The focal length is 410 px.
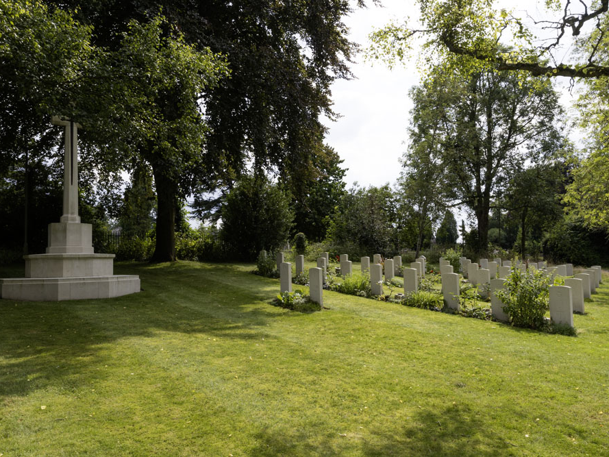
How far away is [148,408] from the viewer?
386 cm

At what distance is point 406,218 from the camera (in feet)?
90.7

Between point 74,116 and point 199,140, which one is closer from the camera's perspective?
point 74,116

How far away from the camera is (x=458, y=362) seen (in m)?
5.48

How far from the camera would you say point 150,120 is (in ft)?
32.4

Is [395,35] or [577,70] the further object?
[395,35]

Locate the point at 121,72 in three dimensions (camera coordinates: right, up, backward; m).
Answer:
(-3.67, 3.13, -8.14)

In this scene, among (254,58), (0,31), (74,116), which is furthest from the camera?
(254,58)

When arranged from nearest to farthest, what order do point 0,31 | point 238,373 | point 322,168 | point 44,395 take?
point 44,395, point 238,373, point 0,31, point 322,168

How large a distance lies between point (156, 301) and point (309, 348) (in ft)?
15.9

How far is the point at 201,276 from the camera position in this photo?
44.3 ft

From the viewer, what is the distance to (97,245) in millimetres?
19735

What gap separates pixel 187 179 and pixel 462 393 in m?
12.2

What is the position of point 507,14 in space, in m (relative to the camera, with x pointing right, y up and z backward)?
(3.47, 3.65, -6.98)

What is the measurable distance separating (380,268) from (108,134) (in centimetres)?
758

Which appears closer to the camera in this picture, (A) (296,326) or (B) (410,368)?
(B) (410,368)

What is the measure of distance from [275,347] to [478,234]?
82.1 feet

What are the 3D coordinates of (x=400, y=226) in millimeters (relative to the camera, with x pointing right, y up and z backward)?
(6411, 135, -27285)

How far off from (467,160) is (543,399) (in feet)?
79.1

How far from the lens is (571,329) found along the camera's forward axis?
7.38 metres

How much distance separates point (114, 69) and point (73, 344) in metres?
5.39

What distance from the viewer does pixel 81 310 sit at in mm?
7997

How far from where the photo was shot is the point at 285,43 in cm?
1518
